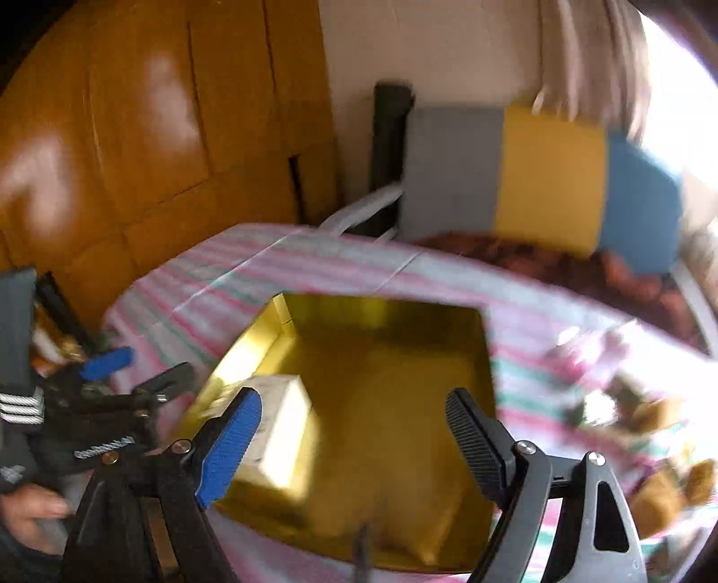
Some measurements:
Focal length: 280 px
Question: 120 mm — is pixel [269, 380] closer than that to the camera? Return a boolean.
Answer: False

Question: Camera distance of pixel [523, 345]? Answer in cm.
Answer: 31.5 cm.

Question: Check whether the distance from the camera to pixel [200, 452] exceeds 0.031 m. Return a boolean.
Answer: True

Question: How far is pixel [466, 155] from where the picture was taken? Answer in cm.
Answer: 78.2 cm.

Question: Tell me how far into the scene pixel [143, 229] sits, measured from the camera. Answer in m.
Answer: 0.655 m.

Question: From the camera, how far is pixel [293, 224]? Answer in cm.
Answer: 123.3 cm.

